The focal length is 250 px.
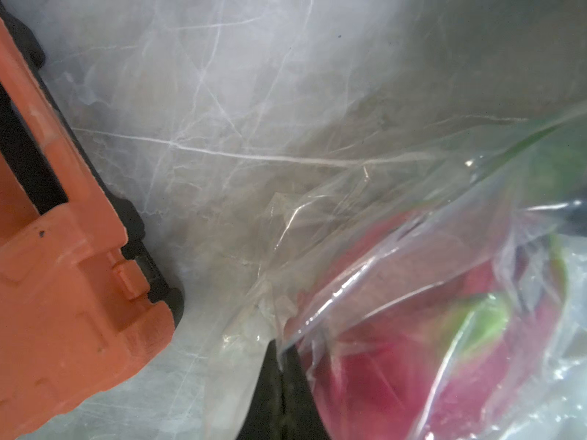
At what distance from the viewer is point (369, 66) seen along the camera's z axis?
153mm

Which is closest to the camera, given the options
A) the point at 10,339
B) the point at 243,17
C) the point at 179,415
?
the point at 10,339

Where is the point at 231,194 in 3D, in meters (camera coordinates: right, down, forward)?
(-0.042, -0.016, 0.163)

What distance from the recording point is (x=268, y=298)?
169 mm

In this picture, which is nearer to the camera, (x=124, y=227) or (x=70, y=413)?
(x=124, y=227)

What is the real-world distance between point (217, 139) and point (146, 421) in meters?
0.206

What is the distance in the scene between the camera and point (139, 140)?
15.9 cm

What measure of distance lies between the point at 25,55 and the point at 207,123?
0.338 ft

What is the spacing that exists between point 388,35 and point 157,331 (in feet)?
0.687

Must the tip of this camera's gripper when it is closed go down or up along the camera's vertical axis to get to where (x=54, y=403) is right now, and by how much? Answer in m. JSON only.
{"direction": "down", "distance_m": 0.039}

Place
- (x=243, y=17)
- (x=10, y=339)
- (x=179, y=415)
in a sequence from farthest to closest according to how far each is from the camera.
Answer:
1. (x=179, y=415)
2. (x=243, y=17)
3. (x=10, y=339)

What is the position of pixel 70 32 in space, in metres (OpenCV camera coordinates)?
(-0.145, -0.114, 0.151)

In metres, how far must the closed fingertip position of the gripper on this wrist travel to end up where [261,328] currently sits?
0.083

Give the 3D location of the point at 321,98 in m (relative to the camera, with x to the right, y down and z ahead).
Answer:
(0.017, -0.072, 0.155)

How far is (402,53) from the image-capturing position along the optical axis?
0.152 metres

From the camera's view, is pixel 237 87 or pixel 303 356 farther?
pixel 237 87

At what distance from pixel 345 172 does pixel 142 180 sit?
136 mm

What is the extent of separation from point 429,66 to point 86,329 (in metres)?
0.232

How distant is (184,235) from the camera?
0.166 m

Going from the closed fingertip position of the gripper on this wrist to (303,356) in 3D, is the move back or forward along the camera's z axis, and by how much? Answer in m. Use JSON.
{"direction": "forward", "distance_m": 0.038}

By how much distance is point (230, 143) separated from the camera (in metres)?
0.159

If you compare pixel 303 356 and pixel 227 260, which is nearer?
pixel 303 356

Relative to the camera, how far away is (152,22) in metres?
0.150

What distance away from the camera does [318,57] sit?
0.500ft

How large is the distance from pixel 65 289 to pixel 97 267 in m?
0.015

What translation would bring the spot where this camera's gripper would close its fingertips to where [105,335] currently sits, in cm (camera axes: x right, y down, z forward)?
(-8.7, 0.3, 2.0)

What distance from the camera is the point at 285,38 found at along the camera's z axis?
0.495 ft
